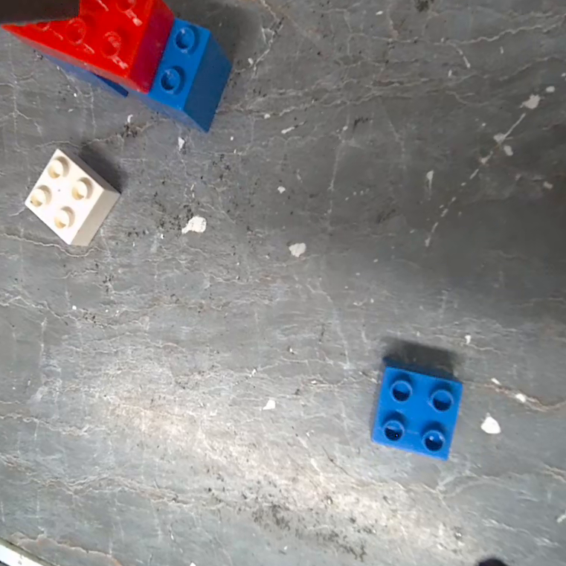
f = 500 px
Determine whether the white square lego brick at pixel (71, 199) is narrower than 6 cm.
Yes
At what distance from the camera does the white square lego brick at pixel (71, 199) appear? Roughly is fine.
0.24 m
